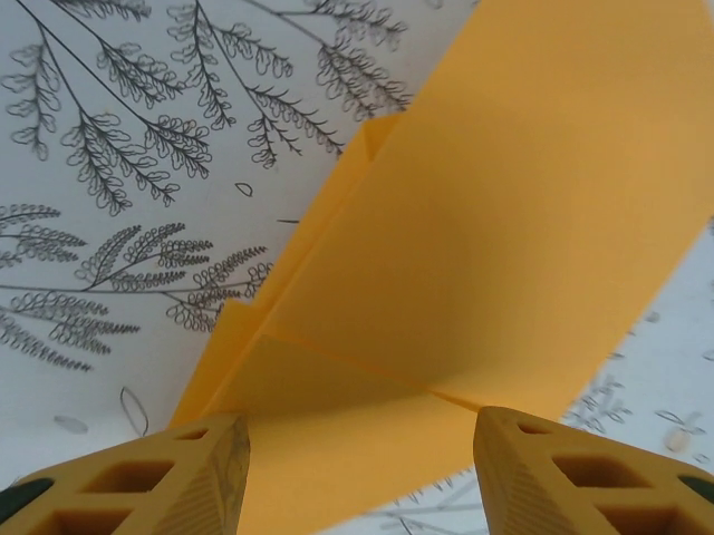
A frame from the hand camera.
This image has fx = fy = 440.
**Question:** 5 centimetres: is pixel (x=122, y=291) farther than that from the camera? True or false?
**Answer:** true

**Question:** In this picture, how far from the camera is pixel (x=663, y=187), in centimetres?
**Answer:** roughly 11 centimetres

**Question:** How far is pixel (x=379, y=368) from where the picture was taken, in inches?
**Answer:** roughly 4 inches

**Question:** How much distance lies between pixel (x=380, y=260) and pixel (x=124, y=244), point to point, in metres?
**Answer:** roughly 0.06 metres

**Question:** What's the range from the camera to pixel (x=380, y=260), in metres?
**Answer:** roughly 0.10 metres

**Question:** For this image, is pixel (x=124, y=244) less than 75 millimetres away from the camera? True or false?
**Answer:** false

